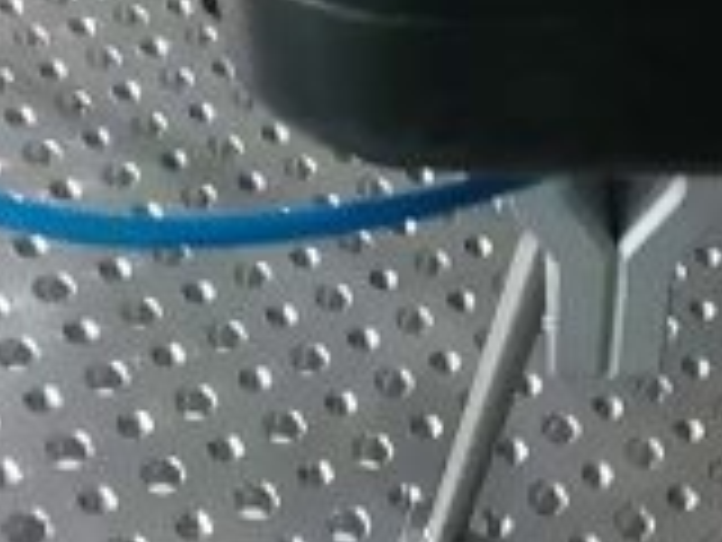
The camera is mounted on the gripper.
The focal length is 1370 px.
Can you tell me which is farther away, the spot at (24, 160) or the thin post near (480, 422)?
The spot at (24, 160)

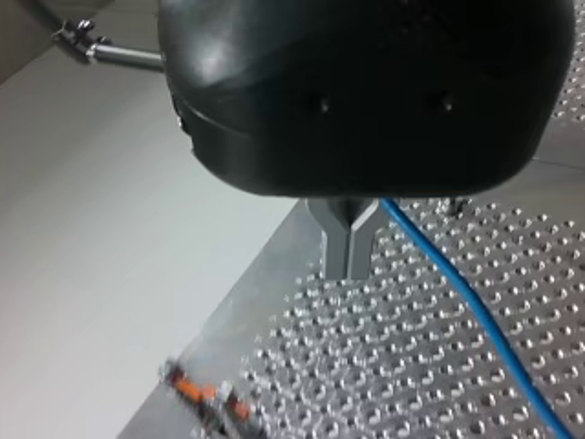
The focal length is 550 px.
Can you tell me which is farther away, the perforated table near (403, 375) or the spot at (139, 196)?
The spot at (139, 196)

